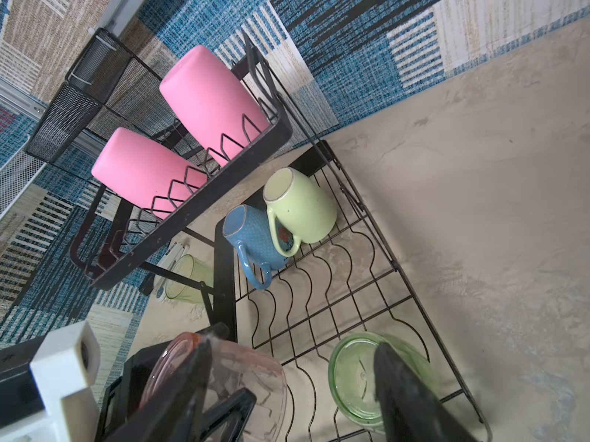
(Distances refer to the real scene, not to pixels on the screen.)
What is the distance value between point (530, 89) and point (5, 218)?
102.7 cm

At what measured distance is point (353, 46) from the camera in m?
0.439

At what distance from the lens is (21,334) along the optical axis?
0.553 meters

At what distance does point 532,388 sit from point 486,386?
0.033 m

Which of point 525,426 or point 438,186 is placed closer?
point 525,426

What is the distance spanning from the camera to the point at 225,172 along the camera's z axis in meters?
0.206

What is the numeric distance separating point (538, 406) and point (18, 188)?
0.935 m

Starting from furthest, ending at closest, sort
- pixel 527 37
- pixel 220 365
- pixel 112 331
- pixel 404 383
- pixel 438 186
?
1. pixel 112 331
2. pixel 527 37
3. pixel 438 186
4. pixel 220 365
5. pixel 404 383

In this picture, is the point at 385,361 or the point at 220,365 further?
the point at 220,365

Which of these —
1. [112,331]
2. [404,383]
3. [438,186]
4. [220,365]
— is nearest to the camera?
[404,383]

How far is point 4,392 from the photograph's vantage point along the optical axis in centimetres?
13.5

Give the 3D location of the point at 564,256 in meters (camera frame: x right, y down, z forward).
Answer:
(0.268, 0.033, 0.251)

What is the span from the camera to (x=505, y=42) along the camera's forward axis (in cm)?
40.5

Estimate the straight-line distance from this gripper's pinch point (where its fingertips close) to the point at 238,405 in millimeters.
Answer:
117

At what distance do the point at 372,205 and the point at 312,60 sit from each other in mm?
284

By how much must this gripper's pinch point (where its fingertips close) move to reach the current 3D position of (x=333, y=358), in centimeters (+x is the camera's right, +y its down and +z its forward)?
(3.5, 6.4, 12.7)

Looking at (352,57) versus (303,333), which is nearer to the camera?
(303,333)

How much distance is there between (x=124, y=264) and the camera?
0.249m

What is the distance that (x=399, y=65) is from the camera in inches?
17.83

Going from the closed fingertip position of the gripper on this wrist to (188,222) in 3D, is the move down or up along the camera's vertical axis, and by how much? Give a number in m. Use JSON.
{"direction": "up", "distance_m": 0.049}

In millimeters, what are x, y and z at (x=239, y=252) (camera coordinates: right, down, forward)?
(-85, 44, 376)

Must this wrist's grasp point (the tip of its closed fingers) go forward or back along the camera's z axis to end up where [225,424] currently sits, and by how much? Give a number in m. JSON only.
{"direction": "forward", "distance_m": 0.081}

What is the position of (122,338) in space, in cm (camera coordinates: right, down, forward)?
(-49.4, 31.3, 70.9)

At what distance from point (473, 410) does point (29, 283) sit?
85.9cm

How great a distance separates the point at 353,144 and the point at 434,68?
0.604ft

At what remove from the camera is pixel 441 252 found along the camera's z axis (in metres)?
0.316

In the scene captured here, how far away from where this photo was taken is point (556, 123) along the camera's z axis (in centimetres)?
30.8
